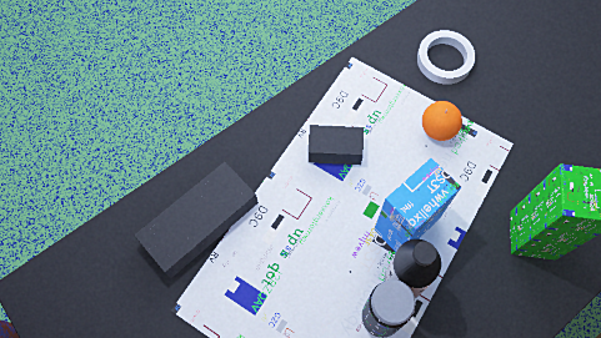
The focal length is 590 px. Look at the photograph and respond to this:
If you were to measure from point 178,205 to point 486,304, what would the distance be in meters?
0.514

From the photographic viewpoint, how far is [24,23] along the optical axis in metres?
1.951

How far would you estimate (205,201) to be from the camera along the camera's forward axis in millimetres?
958

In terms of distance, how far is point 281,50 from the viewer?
6.233ft

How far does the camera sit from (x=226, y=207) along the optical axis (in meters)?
0.953

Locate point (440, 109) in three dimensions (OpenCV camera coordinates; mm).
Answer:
(239, -103, 991)

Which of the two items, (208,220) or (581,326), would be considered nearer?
(208,220)

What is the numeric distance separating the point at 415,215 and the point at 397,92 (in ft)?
1.070

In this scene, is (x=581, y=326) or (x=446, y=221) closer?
(x=446, y=221)

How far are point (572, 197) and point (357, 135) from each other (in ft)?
1.180

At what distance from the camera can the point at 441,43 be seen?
3.651 feet

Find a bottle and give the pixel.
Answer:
(415, 265)

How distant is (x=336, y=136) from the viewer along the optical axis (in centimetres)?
99.6

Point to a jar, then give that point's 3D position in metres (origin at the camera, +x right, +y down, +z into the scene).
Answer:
(387,308), at (0.116, 0.183, 0.789)

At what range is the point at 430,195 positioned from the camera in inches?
32.75

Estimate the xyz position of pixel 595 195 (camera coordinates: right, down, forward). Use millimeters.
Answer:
(391, 35, 770)

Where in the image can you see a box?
[196,218]

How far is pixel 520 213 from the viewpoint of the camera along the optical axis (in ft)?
3.074

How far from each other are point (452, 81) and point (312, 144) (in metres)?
0.300
